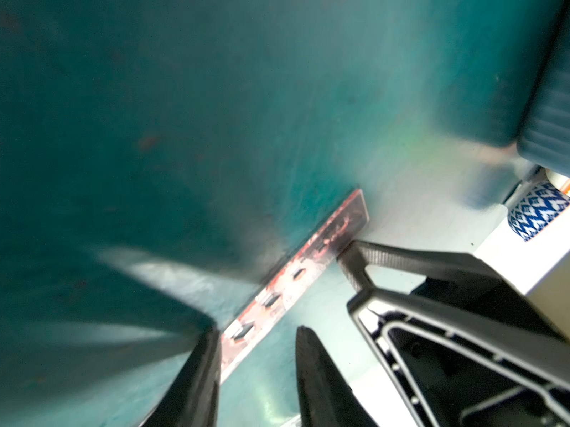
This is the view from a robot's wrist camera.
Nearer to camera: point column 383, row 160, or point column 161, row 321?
Point column 161, row 321 is the nearer one.

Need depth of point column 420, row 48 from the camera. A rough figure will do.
Maybe 7 cm.

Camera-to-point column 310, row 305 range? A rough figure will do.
Its depth is about 14 cm.

